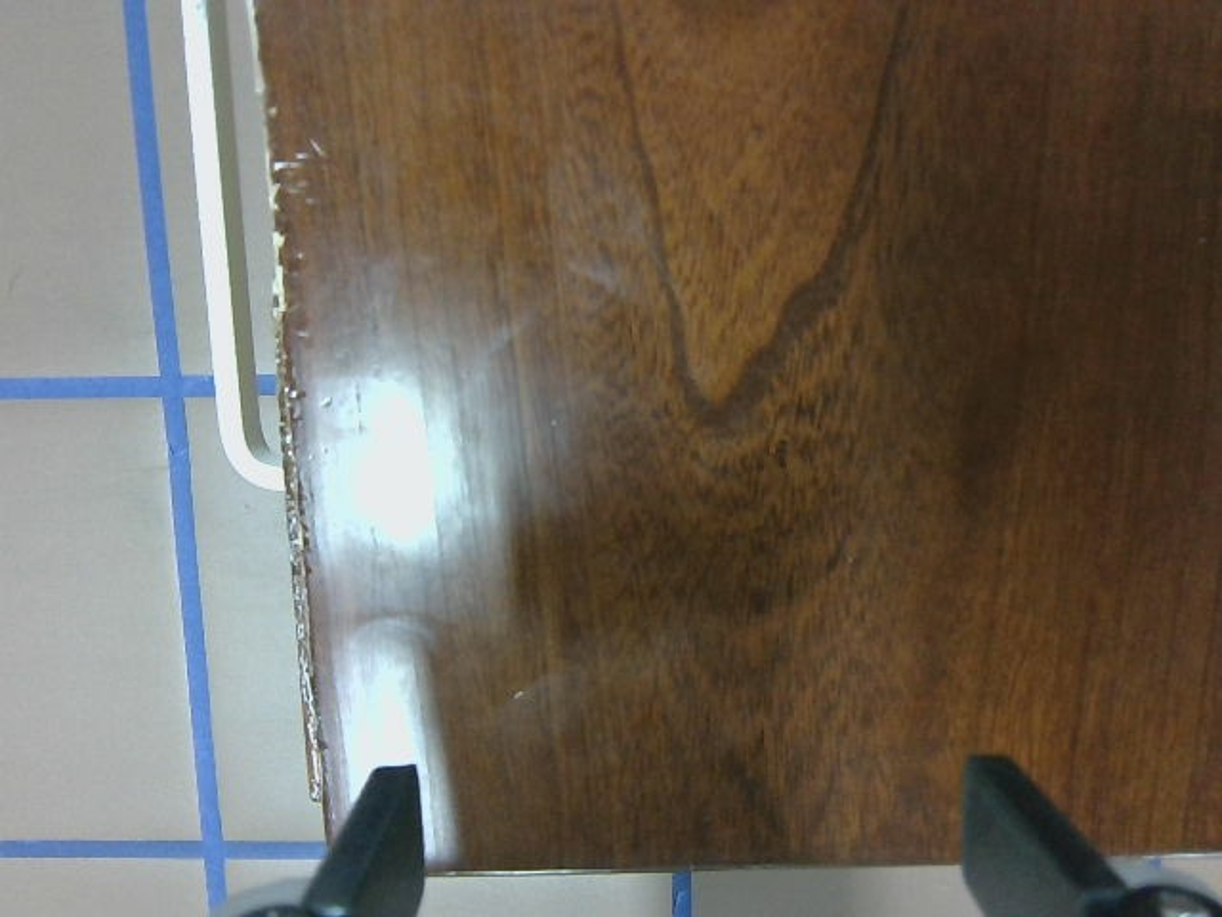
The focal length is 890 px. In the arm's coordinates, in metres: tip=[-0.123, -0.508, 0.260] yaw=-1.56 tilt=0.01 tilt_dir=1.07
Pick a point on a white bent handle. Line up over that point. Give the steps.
White bent handle: at (205, 42)
Where the gripper would land: (669, 670)
Offset right in the picture ≈ -0.126 m
Offset up in the picture ≈ 0.167 m
Picture right, in the arm's axes = (cos(yaw), sin(yaw)) = (cos(-1.56), sin(-1.56)) = (0.011, -1.000)
Picture up, in the arm's axes = (-sin(yaw), cos(yaw)) = (1.000, 0.011)
Move = offset right * picture right + offset up * picture up = -0.126 * (0.011, -1.000) + 0.167 * (1.000, 0.011) = (0.166, 0.128) m
New position = tip + move = (-0.123, -0.508) + (0.166, 0.128) = (0.043, -0.380) m
Distance to move = sqrt(0.166^2 + 0.128^2) = 0.210 m
Lined up before moving (within 0.02 m)? 0.210 >= 0.02, so no
